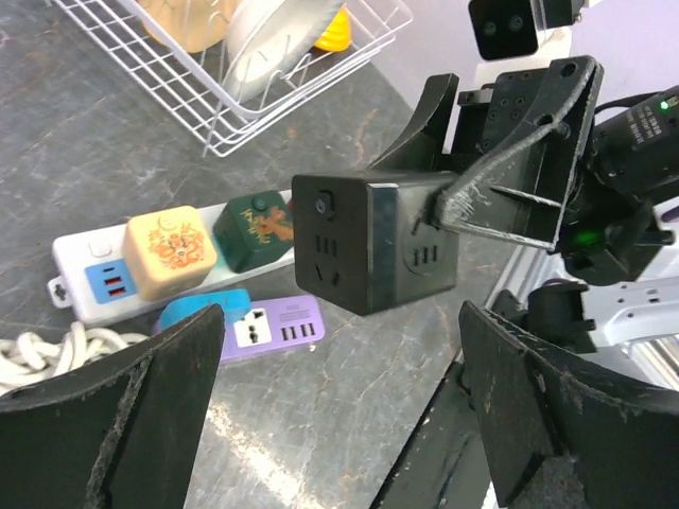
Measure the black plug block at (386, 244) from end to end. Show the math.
Real size ≈ 7.9 cm
Opposite edges: (295, 246), (457, 243)
Apparent size = √((457 − 295)² + (246 − 243)²) = 162 px
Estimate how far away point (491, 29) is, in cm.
26.3
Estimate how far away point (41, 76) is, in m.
0.414
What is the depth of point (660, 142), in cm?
24.9
